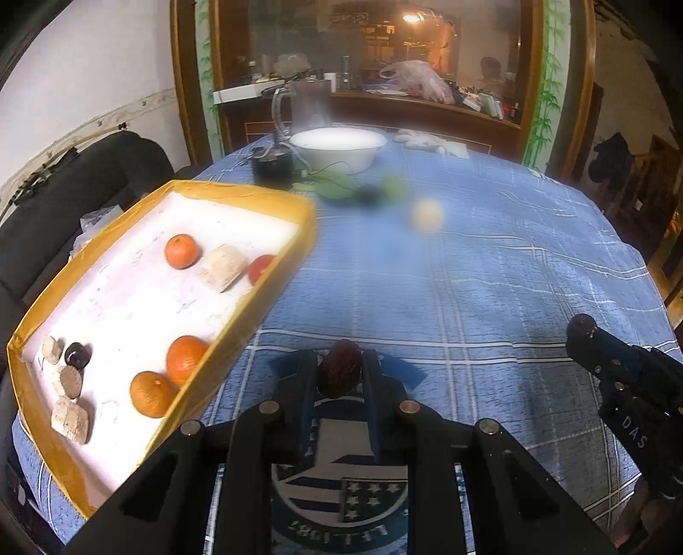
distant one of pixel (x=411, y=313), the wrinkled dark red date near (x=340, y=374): pixel (x=411, y=313)
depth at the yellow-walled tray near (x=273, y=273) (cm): 18.2
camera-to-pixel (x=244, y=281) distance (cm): 22.1
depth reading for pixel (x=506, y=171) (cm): 44.4
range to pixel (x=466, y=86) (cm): 70.1
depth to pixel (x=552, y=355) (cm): 17.0
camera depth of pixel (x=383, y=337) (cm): 18.8
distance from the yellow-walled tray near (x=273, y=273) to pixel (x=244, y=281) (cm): 5.3
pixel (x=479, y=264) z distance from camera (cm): 24.2
